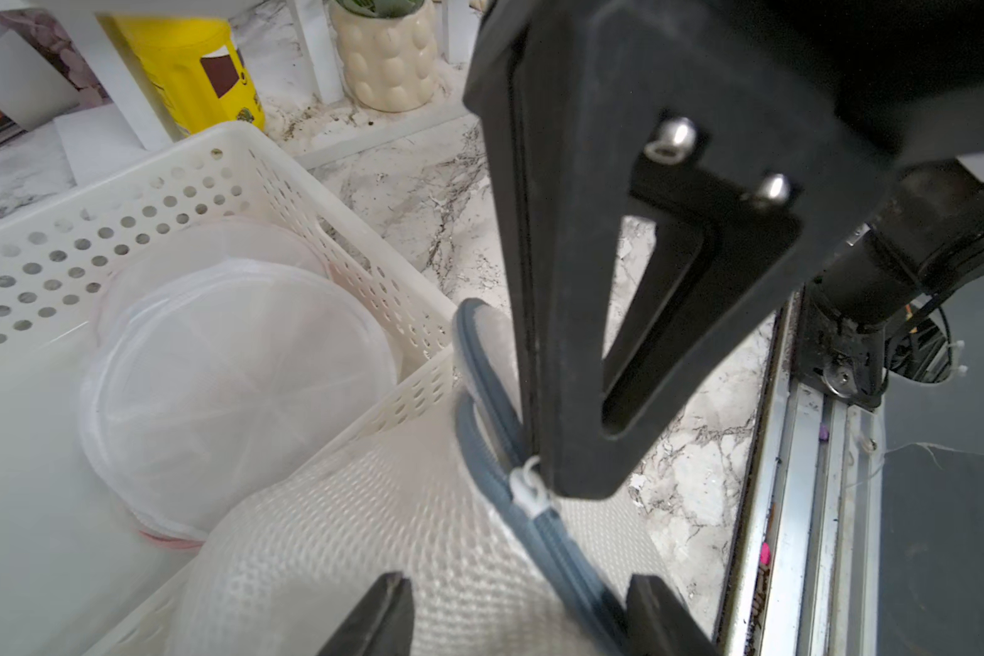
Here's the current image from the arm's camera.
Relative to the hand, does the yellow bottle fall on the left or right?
Left
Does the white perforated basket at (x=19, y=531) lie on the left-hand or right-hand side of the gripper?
Left
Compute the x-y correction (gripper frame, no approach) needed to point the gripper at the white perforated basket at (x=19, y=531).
Left 290 millimeters, down 109 millimeters
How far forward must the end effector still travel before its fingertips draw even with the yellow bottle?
322 millimeters
